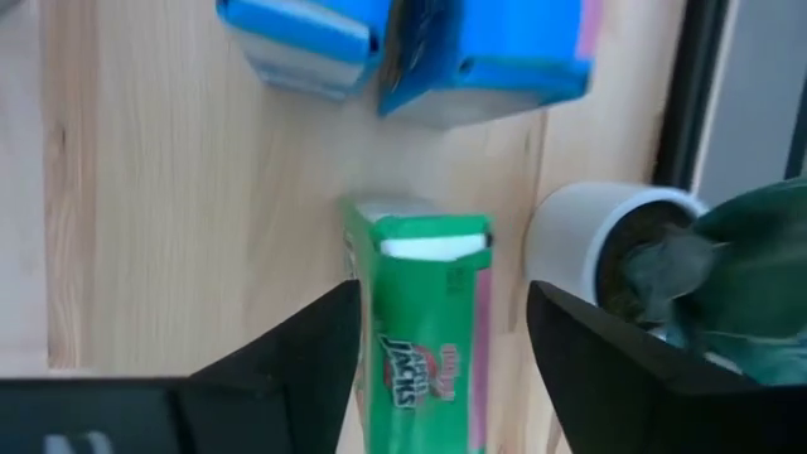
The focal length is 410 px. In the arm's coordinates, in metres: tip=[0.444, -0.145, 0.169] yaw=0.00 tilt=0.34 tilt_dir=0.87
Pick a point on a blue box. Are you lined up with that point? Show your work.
Blue box: at (309, 39)
Spot straight below the gripper: (445, 298)
Gap right in the picture ~ -0.034 m
Gap up in the picture ~ 0.064 m
Picture right, in the arm's axes = (cos(yaw), sin(yaw)) = (cos(0.00), sin(0.00)) = (1.000, 0.000)
Picture up, in the arm's axes = (-sin(yaw), cos(yaw)) = (0.000, 1.000)
Move = gap right * picture right + gap up * picture up = -0.034 * (1.000, 0.000) + 0.064 * (0.000, 1.000) = (-0.034, 0.064) m
New position = tip + move = (0.444, -0.145) + (-0.034, 0.064) = (0.410, -0.081) m
Distance to move = sqrt((-0.034)**2 + 0.064**2) = 0.072 m
Lined up (within 0.02 m)? 0.072 >= 0.02, so no
